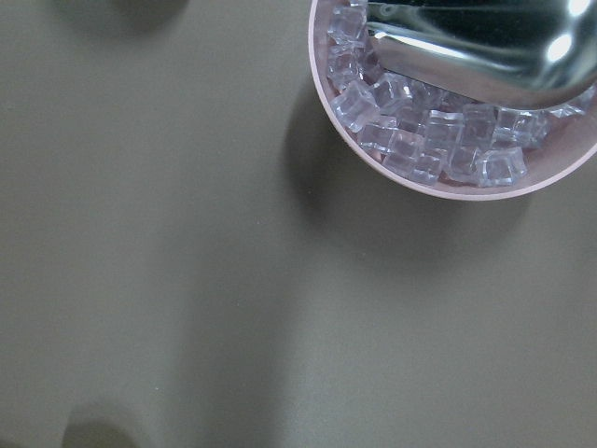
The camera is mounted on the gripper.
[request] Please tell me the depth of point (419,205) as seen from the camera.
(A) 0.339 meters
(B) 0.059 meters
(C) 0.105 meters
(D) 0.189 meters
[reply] (A)
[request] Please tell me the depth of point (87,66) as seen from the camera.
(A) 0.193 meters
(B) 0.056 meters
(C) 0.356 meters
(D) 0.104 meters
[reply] (C)
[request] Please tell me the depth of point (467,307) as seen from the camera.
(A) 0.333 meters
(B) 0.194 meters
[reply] (A)
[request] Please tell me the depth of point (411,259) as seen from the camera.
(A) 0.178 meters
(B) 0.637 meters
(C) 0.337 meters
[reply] (C)
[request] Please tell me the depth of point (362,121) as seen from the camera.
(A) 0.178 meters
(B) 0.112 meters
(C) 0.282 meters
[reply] (C)
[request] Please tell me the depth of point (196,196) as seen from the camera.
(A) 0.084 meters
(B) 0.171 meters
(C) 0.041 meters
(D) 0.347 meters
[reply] (D)
